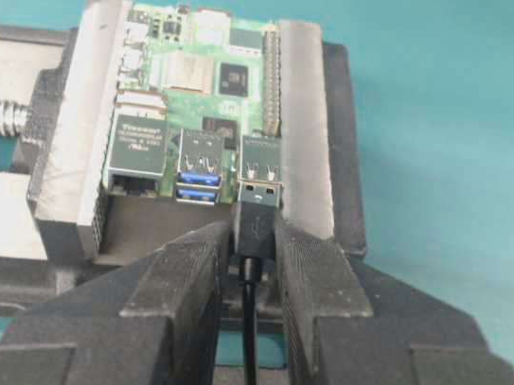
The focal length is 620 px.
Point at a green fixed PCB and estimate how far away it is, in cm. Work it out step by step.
Location: (197, 94)
Edge pixels: (118, 95), (279, 118)
Span in pixels = sqrt((279 - 118)^2 + (118 - 95)^2) = 163 px
True span ≈ 5.5 cm
Distance from the camera = focal length * true span / span in pixels = 620 * 5.5 / 163 = 20.9 cm
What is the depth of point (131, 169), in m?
0.18
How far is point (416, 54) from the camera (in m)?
0.33
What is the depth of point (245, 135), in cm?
19.1
